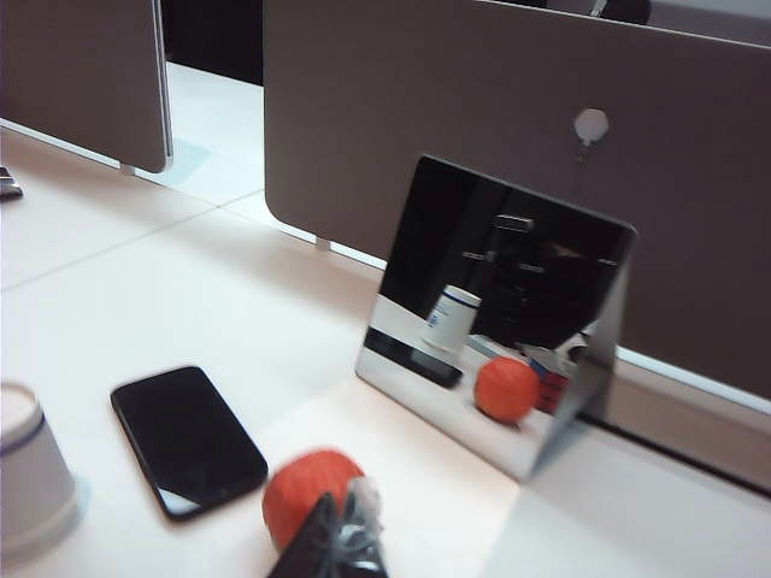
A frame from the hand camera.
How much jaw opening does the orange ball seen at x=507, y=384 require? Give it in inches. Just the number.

2.1

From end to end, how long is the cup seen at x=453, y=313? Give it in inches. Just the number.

2.3

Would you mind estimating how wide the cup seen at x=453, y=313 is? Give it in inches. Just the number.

1.5

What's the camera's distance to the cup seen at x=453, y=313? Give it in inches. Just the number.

19.2

